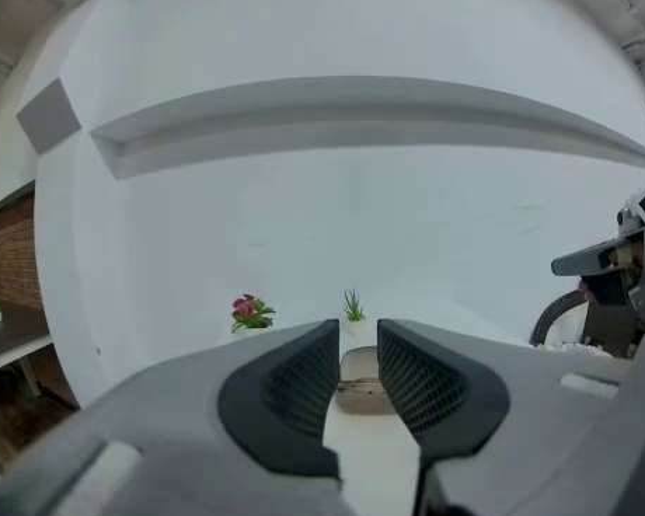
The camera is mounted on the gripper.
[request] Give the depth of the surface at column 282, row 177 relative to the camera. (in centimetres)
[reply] The depth is 65.2cm.
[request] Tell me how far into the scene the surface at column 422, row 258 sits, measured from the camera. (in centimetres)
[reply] Approximately 67.8cm.
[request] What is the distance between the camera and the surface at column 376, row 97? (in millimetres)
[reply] Maybe 554mm.
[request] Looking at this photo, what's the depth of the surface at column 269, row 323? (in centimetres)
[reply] It's about 61.1cm away.
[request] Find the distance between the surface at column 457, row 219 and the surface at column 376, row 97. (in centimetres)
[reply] About 52.3cm apart.
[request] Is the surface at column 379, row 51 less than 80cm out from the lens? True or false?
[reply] true
